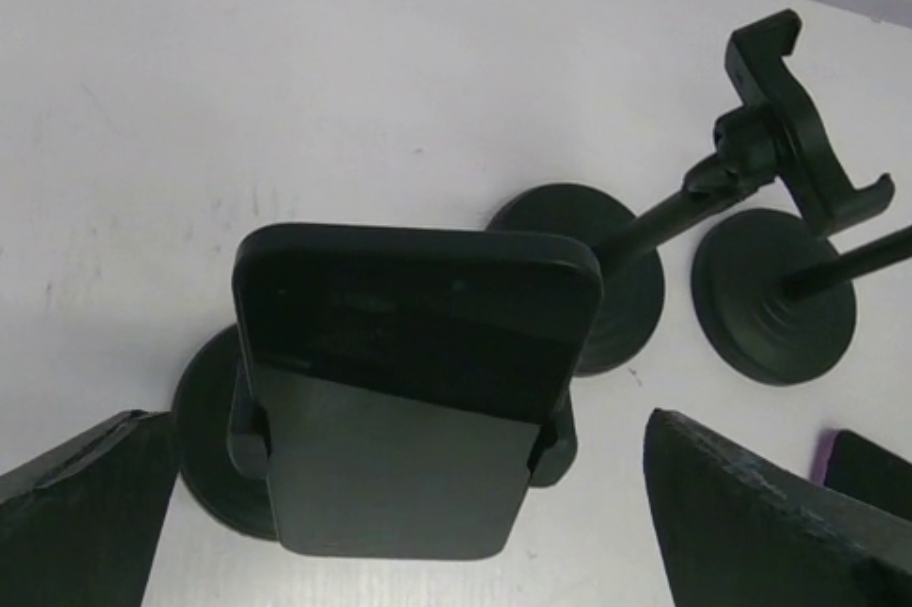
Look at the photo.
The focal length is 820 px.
1. Measured only along the gripper's pointing direction, how far away from the fingertips is the phone at (414, 380)? A rough figure will do.
23 mm.
2. For the phone at (414, 380), what's the left/right correction for the gripper? A rough figure will do.
Right by 2 mm.
